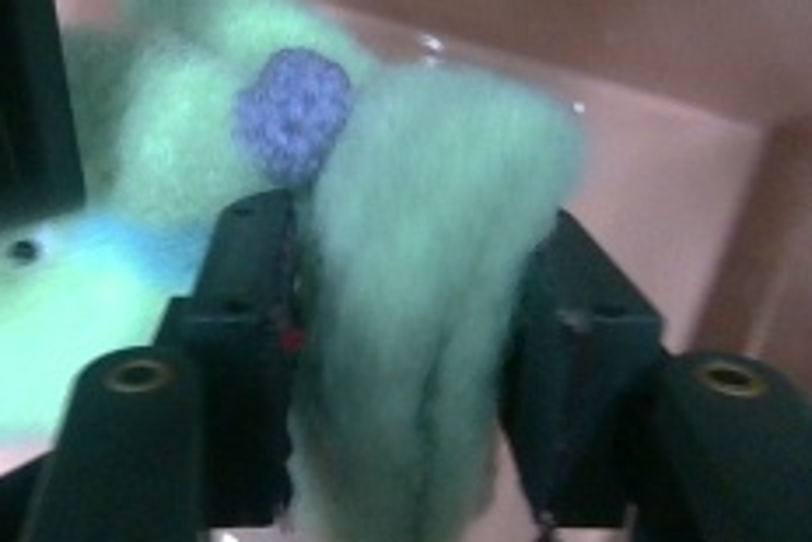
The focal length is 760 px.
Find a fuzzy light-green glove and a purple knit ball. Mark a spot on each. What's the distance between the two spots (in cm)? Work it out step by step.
Fuzzy light-green glove: pixel (418, 246), depth ≈ 8.3 cm
Purple knit ball: pixel (295, 110), depth ≈ 8.7 cm
Gap in the image plane ≈ 2.1 cm
Depth gap = 8.7 - 8.3 = 0.4 cm
Distance = √(gap in the image plane² + depth gap²) = √(2.1² + 0.4²) = 2.1 cm
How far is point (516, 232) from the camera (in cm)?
8.5
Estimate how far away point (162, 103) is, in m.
0.089
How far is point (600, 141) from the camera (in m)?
0.150
